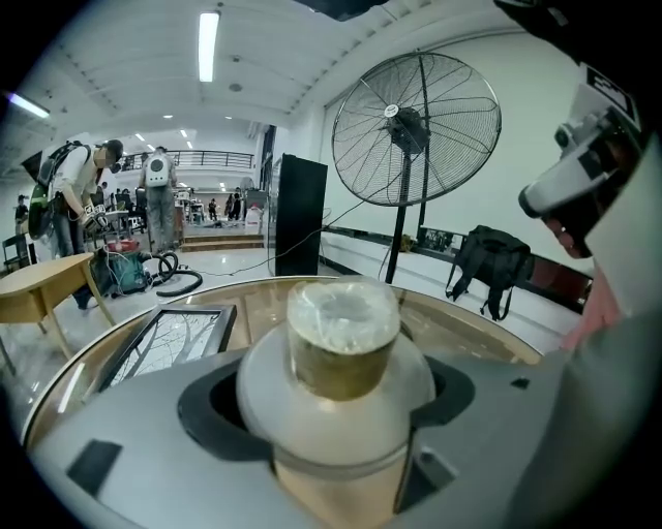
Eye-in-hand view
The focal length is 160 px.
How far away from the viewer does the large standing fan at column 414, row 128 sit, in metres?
It's 0.49 m away.
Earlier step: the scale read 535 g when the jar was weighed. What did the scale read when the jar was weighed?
The scale read 535 g.
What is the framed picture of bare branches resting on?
The round table
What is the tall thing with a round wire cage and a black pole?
A standing fan
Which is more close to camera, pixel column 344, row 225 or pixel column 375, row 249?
Pixel column 375, row 249 is nearer the lens.
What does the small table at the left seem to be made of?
Light-coloured wood
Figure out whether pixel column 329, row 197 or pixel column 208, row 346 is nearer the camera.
Pixel column 208, row 346 is in front.
